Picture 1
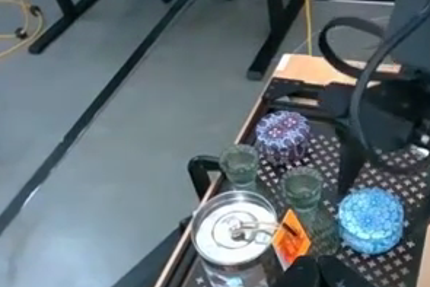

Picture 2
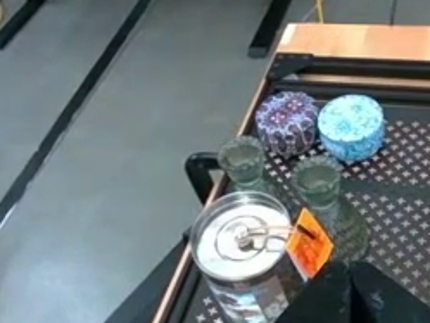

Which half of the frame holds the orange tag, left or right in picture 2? Right
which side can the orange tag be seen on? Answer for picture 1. Right
